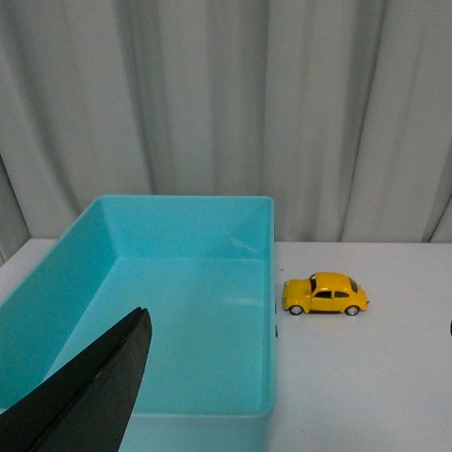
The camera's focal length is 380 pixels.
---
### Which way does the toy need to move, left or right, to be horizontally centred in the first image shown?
Left.

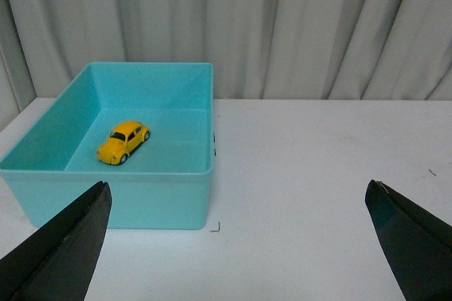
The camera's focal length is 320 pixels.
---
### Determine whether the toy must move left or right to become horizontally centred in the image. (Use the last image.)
Right.

